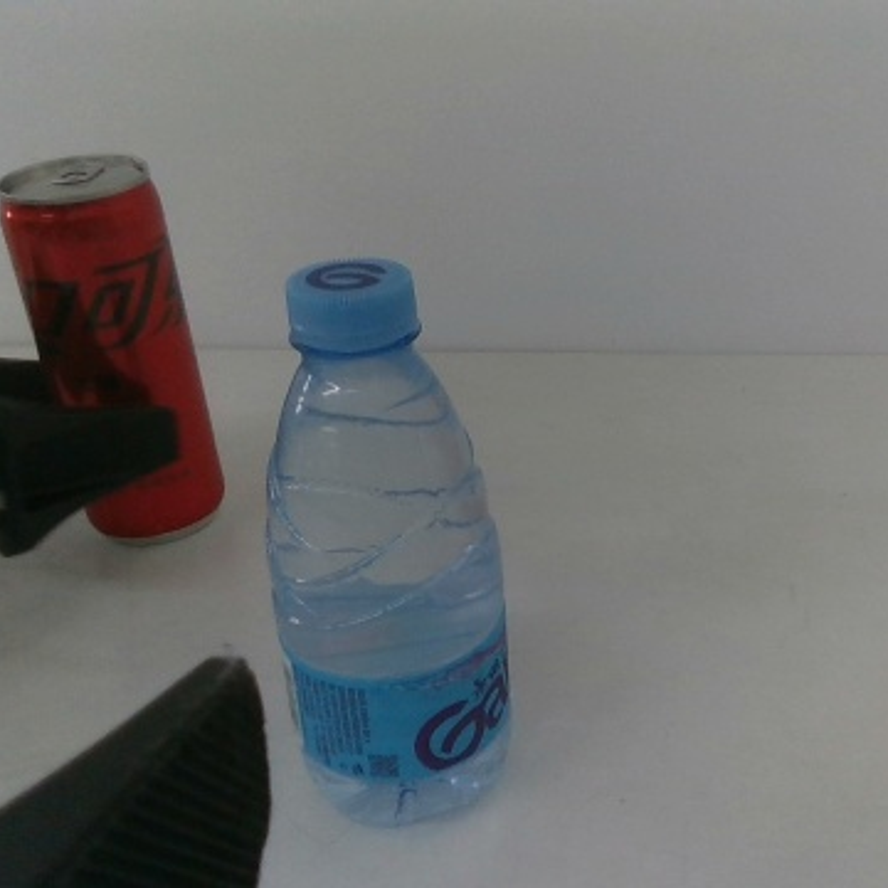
The can lies roughly 35.9 cm from the fingertips.
